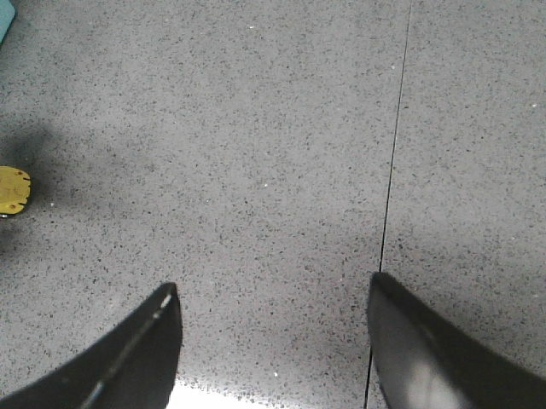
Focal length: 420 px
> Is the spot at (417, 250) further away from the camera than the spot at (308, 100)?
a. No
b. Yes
a
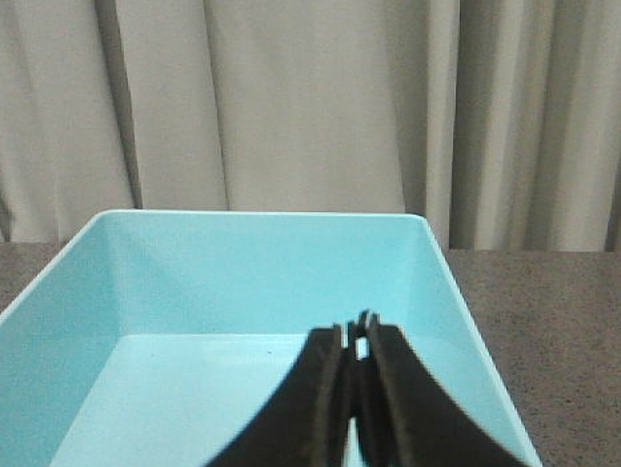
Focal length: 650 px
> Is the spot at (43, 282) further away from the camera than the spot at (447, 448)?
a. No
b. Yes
b
